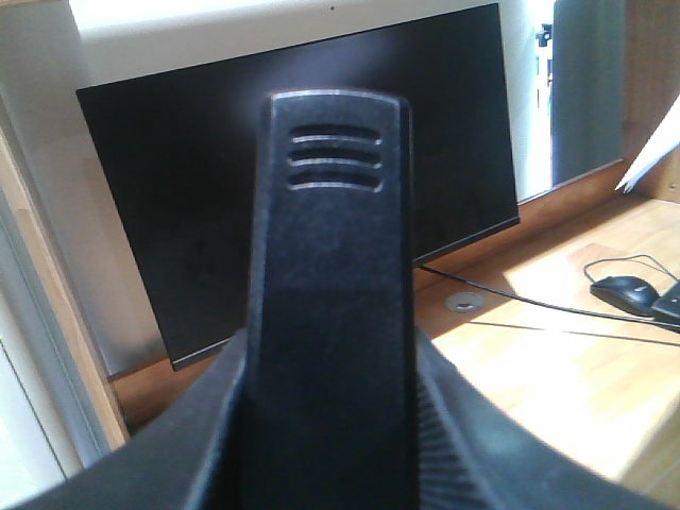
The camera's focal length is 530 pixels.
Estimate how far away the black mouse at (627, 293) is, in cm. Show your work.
True size: about 9.7 cm
Endpoints: (594, 282), (653, 302)
Size in pixels = sqrt((653 - 594)^2 + (302 - 282)^2) = 62 px
Depth = focal length * true size / size in pixels = 530 * 9.7 / 62 = 82.9 cm
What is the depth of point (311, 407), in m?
0.083
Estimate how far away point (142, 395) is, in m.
0.790
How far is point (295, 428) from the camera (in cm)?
7.9
